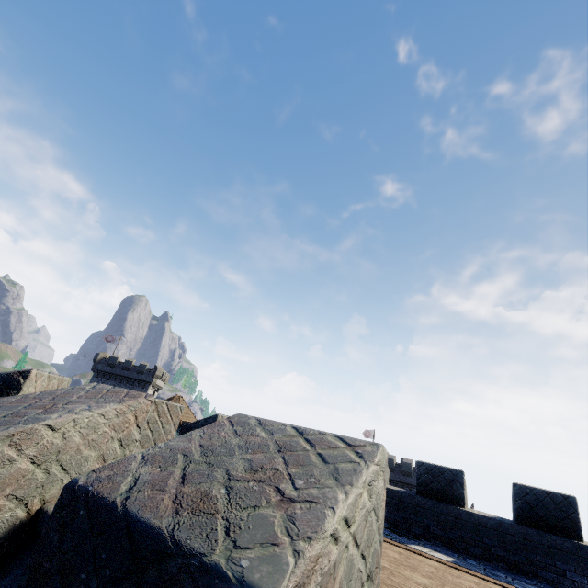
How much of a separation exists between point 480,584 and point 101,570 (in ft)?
27.0

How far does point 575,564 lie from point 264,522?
10589mm

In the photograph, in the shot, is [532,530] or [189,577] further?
[532,530]

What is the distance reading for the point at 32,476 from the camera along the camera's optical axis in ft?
7.75

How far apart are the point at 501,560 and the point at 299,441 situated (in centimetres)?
978

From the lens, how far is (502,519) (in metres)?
8.15

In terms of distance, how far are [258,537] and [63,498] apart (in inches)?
43.0

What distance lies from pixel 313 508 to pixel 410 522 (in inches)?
403

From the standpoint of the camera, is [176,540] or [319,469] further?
[319,469]

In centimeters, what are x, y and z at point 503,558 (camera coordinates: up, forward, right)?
(-688, 766, 545)

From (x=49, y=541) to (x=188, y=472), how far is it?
654 millimetres

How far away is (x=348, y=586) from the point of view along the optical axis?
1290 mm

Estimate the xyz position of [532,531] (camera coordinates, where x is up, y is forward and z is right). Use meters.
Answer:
(-6.16, 7.62, 6.18)

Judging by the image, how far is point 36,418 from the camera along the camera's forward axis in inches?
99.0

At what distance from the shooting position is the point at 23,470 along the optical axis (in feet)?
7.61

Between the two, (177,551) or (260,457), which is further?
(260,457)

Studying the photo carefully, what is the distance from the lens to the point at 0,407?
9.32 ft

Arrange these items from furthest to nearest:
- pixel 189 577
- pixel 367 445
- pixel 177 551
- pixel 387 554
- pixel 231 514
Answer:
pixel 387 554 → pixel 367 445 → pixel 231 514 → pixel 177 551 → pixel 189 577

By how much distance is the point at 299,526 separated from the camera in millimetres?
1186

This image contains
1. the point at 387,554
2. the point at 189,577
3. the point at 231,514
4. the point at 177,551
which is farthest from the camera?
the point at 387,554

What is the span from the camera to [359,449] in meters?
1.89

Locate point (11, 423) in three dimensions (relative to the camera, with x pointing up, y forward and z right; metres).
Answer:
(-1.05, 2.40, -2.31)

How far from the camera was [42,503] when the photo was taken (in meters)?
2.41
